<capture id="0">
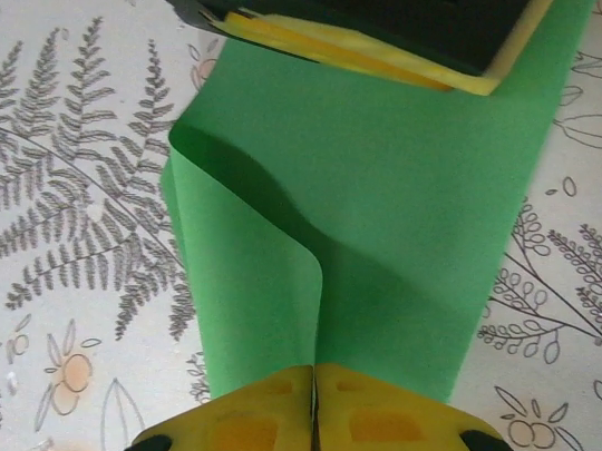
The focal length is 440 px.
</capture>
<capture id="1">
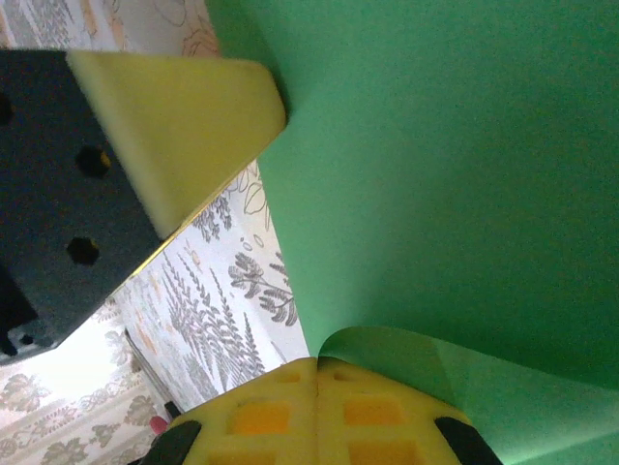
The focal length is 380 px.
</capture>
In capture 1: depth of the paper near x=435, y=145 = 0.061m
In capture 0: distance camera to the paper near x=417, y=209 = 0.097m
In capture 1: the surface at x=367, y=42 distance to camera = 0.064m
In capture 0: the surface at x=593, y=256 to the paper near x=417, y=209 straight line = 0.039m
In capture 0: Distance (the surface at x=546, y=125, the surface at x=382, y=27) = 0.064m
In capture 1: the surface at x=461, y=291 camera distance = 0.068m
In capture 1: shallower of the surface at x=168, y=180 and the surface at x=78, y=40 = The surface at x=168, y=180
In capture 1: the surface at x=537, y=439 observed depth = 0.062m
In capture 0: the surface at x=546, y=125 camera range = 0.099m
